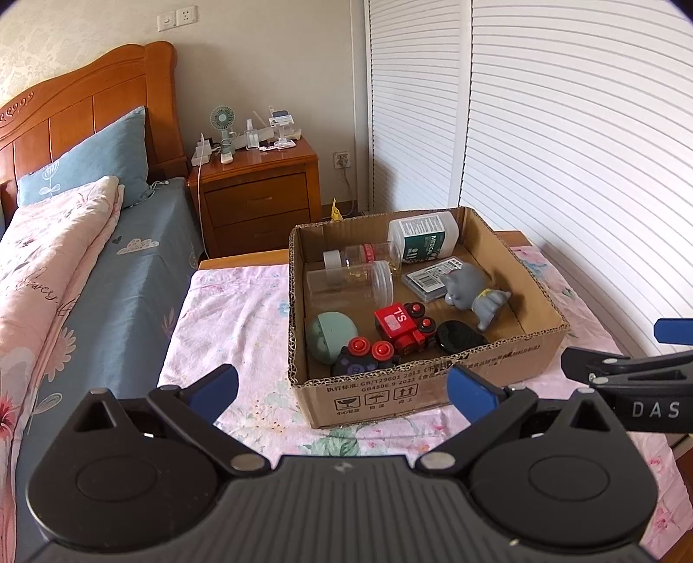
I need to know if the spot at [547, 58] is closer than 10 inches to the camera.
No.
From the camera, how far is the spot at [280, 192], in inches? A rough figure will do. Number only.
44
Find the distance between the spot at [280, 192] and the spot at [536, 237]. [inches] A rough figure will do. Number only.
34
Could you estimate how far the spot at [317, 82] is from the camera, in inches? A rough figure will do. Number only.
48
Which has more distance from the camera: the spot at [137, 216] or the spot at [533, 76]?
spot at [137, 216]
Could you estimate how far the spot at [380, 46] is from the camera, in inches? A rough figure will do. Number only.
40
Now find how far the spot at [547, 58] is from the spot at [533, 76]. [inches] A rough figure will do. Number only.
2
